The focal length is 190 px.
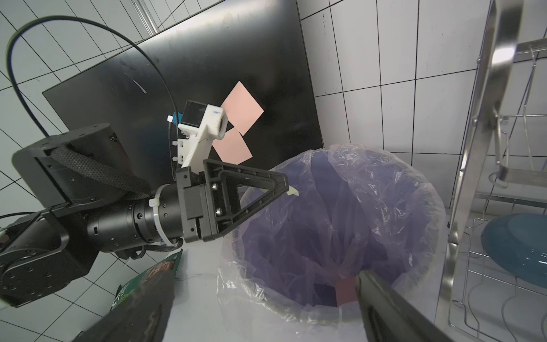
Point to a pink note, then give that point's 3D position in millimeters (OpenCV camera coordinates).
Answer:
(344, 291), at (142, 204, 346)

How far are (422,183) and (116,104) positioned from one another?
607mm

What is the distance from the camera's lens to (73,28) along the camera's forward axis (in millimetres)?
544

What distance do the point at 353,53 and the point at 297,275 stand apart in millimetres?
428

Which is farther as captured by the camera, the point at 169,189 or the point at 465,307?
the point at 465,307

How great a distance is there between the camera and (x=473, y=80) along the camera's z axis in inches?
12.78

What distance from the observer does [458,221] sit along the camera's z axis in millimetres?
246

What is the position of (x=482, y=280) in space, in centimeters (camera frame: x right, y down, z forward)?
(35.2, 16.5, 31.0)

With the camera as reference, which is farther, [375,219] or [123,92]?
[123,92]

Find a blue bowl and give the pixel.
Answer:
[518, 252]

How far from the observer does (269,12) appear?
333 millimetres

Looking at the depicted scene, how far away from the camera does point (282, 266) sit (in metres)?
0.357

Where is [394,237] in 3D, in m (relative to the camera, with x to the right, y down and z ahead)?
(0.174, 0.085, 0.259)

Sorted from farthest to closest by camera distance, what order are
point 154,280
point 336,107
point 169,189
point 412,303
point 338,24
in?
point 336,107 > point 338,24 > point 169,189 > point 412,303 > point 154,280

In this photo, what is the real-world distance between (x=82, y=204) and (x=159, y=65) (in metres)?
0.329

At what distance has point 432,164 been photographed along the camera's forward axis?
440 millimetres

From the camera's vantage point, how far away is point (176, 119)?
20.9 cm

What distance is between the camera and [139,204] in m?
0.190

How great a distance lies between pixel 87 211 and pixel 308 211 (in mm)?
326
